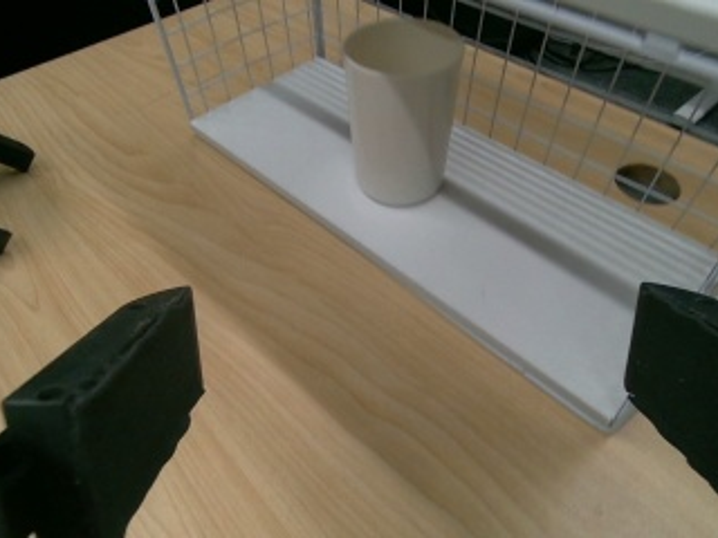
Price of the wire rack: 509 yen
Depth estimate for point (245, 285), please.
about 32.6 cm
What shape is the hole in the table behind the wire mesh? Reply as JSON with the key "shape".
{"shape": "round"}
What's the distance from my viewpoint to point (629, 265)?
about 30.5 cm
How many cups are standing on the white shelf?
There is one cup on the shelf.
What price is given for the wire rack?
The wire rack's price is given as 509 yen.
camera to the cup at (402, 110) longer than camera to point (272, 209)?
no
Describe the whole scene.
A light wood-grain table holds a white shelf or rack with wire mesh along its back and one end. A plain pale cup stands on the shelf, and dark gripper fingers show at the left and right edges. The area beyond the table is dark.
what depth is point (310, 337) at
about 29.9 cm
